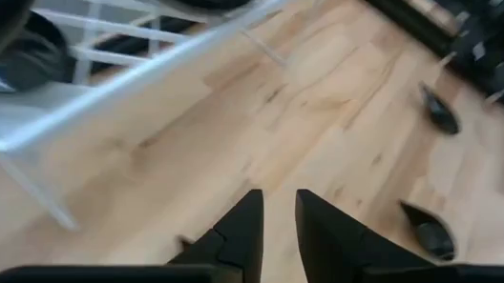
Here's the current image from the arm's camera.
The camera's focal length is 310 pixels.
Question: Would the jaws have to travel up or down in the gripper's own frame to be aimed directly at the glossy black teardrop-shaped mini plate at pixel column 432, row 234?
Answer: For pointing at the glossy black teardrop-shaped mini plate at pixel column 432, row 234, the required vertical shift in gripper coordinates is down.

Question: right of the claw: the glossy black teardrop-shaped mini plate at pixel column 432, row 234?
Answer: yes

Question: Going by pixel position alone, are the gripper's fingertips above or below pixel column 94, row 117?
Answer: The gripper's fingertips appear below pixel column 94, row 117 in the camera image.

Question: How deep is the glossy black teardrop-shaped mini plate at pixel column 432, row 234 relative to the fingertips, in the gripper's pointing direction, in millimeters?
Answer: Along the tool axis, the glossy black teardrop-shaped mini plate at pixel column 432, row 234 sits beyond the tool tip by 208 millimeters.

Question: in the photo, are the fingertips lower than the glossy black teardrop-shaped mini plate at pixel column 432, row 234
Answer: No.

